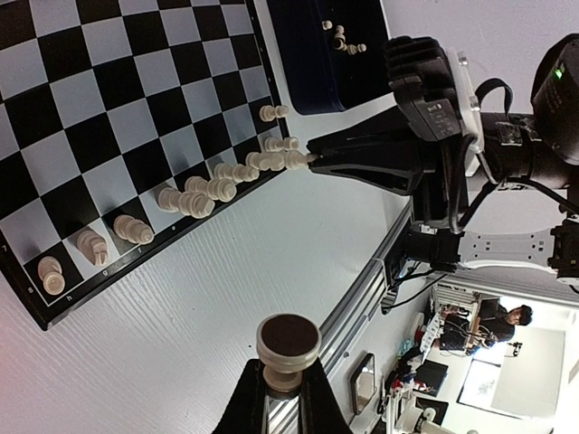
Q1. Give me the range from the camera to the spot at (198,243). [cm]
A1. It's 26.3 centimetres away.

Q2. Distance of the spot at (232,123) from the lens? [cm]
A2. The spot at (232,123) sits about 25.7 centimetres away.

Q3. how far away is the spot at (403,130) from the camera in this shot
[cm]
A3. Close to 17.9 centimetres.

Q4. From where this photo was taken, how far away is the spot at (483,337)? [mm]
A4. It's about 2247 millimetres away.

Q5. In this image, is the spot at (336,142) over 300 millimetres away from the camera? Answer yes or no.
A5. No

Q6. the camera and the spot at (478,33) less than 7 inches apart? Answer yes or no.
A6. No

